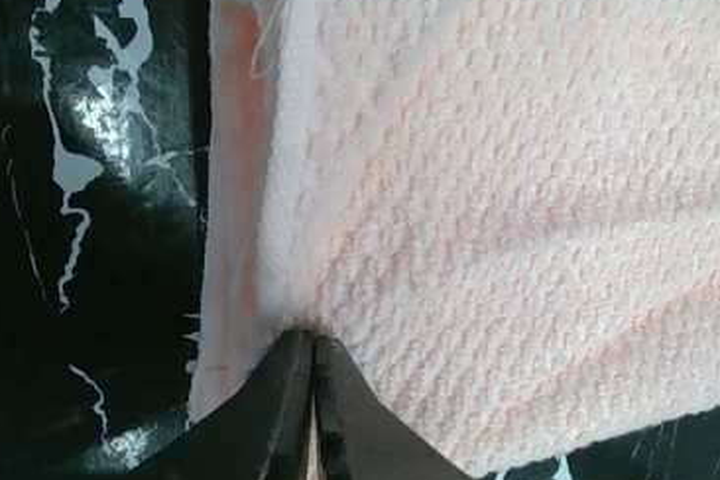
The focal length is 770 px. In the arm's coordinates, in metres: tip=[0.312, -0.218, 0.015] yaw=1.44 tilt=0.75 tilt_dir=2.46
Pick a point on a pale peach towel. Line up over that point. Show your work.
Pale peach towel: at (579, 126)
Spot straight below the gripper: (307, 360)
Offset right in the picture ~ 0.059 m
Offset up in the picture ~ 0.045 m
Picture right, in the arm's axes = (cos(yaw), sin(yaw)) = (cos(1.44), sin(1.44)) = (0.130, 0.991)
Picture up, in the arm's axes = (-sin(yaw), cos(yaw)) = (-0.991, 0.130)
Move = offset right * picture right + offset up * picture up = 0.059 * (0.130, 0.991) + 0.045 * (-0.991, 0.130) = (-0.037, 0.064) m
Goal = tip + move = (0.312, -0.218) + (-0.037, 0.064) = (0.275, -0.154) m
Length of the move = sqrt((-0.037)**2 + 0.064**2) = 0.074 m
Lined up already (within 0.02 m)? 0.074 >= 0.02, so no
